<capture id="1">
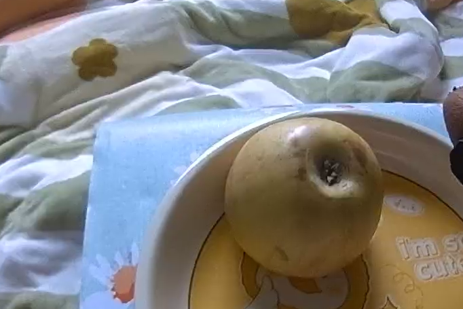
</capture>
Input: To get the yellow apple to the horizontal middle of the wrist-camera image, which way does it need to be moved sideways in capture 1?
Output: Left.
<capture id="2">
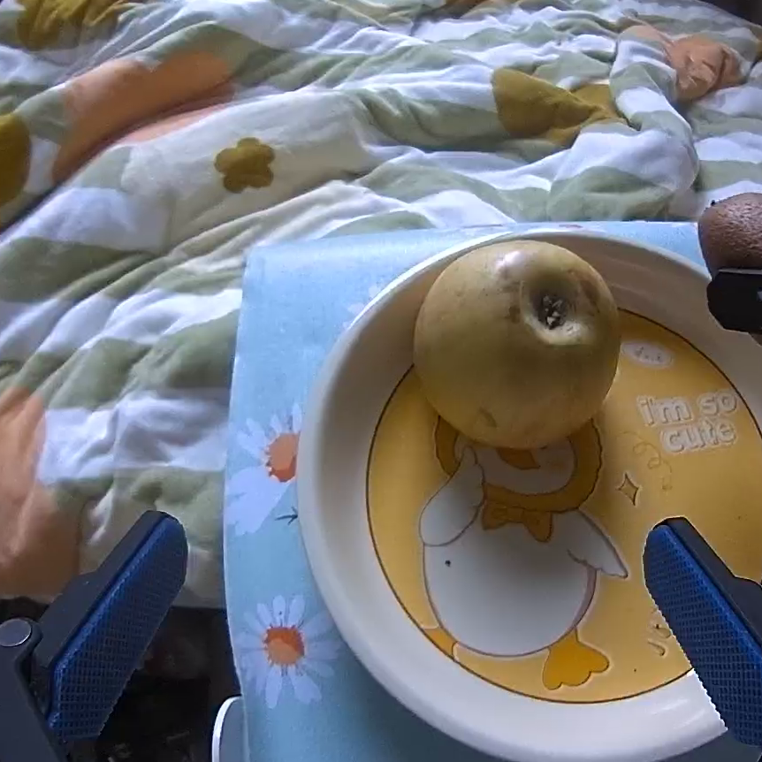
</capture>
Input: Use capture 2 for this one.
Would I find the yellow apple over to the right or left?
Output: Right.
